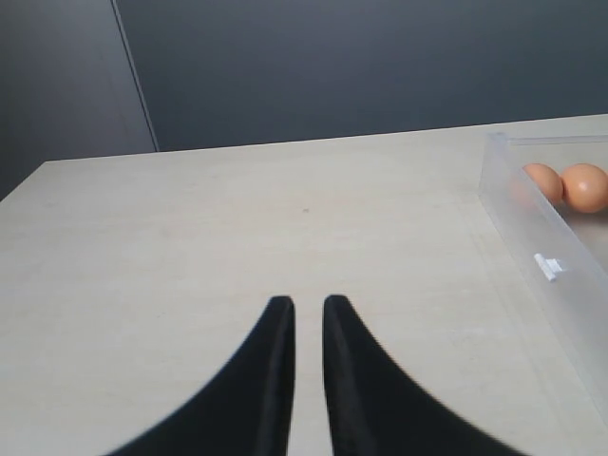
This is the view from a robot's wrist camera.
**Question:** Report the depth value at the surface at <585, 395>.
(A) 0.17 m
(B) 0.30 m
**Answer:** B

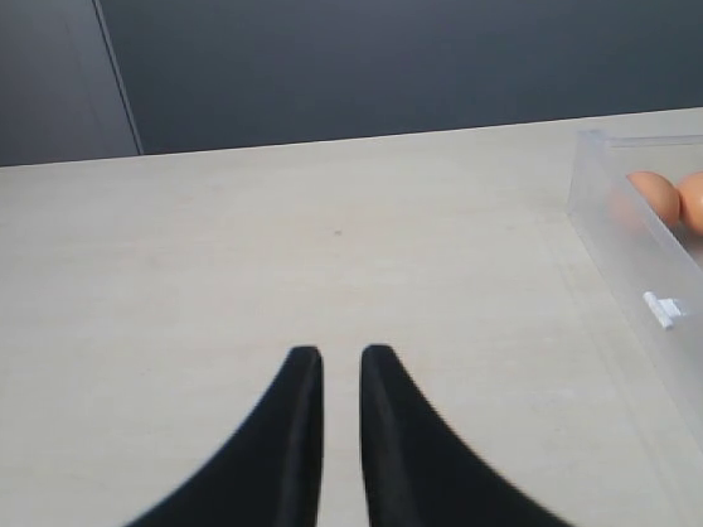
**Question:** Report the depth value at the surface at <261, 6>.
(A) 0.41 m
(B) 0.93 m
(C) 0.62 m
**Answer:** B

